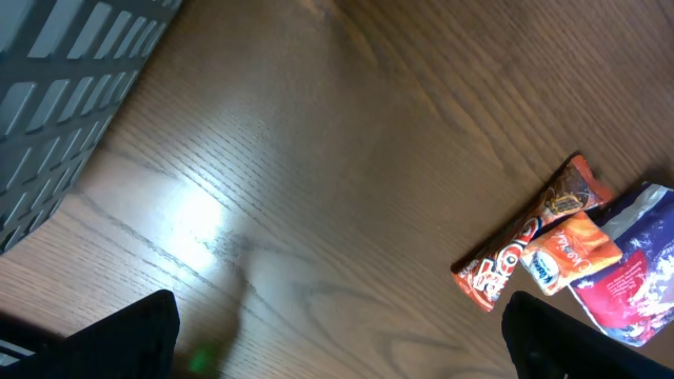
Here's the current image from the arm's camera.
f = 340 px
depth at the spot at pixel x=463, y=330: 39.1 centimetres
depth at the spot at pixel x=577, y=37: 30.7 centimetres
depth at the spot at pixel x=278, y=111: 29.5 centimetres
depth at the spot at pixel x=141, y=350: 8.1 centimetres
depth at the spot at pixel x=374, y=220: 33.6 centimetres
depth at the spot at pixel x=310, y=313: 35.9 centimetres
